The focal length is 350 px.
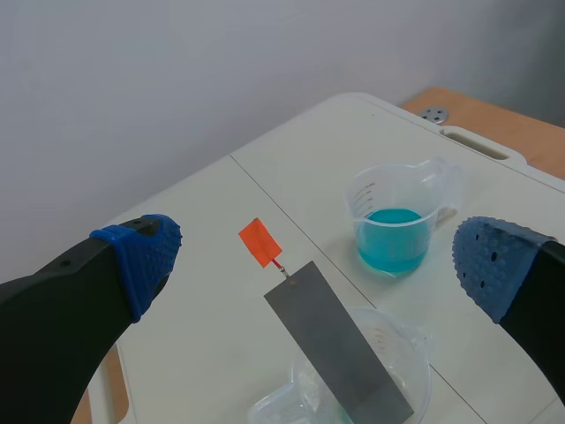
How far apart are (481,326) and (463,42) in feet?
3.029

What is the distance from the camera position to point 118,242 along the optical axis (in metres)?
0.085

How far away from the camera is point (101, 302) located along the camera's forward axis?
0.080m

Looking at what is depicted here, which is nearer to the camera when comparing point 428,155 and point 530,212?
point 530,212

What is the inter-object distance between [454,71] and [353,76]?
0.373 meters

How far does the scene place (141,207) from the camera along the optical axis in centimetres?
57.2

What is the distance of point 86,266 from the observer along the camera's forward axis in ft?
0.247

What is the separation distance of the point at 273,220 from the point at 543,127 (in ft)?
2.360

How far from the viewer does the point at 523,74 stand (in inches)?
47.66

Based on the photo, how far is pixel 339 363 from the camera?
266 millimetres

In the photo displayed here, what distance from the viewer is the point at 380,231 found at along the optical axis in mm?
335

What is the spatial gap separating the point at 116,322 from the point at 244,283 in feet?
1.096

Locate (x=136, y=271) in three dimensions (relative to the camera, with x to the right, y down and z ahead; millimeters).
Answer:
(-40, 14, 93)

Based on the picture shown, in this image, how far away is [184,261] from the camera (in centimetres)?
46.5

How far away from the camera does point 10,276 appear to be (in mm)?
661

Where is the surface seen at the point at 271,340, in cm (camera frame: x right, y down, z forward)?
(-1.5, 12.5, 35.8)

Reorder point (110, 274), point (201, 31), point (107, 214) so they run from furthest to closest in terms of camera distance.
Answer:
point (107, 214)
point (201, 31)
point (110, 274)

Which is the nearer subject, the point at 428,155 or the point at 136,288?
the point at 136,288

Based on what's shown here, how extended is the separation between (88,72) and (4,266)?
1.303ft

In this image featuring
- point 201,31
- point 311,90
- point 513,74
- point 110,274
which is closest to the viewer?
point 110,274

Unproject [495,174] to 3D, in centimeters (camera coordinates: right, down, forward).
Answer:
(26.3, -5.6, 43.0)

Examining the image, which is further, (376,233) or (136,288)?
(376,233)

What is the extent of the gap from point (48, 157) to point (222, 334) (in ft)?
1.524
